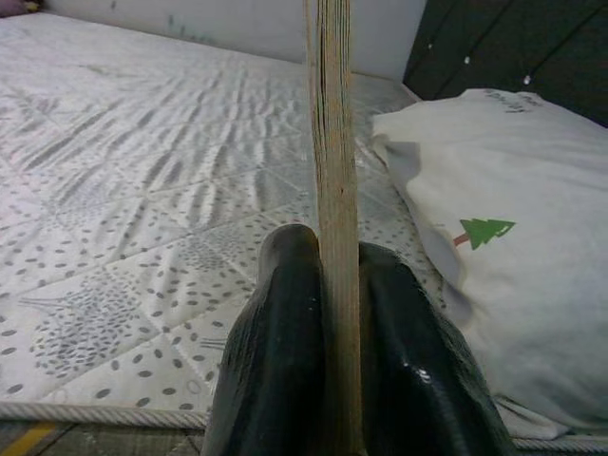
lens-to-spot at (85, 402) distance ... 259 mm
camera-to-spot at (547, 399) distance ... 305 mm
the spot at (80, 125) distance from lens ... 612 mm
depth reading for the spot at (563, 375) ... 298 mm
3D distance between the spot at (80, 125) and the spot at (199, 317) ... 453 mm
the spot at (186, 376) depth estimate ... 288 mm
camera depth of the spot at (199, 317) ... 337 mm
